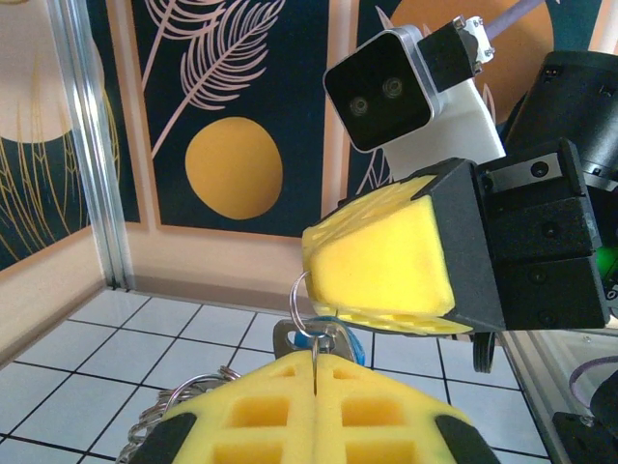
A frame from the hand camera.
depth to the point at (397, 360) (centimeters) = 56.2
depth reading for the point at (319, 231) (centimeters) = 12.7
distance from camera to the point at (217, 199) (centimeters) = 69.0
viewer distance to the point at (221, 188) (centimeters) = 68.0
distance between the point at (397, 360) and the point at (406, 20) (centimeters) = 48.4
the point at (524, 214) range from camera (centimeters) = 14.0
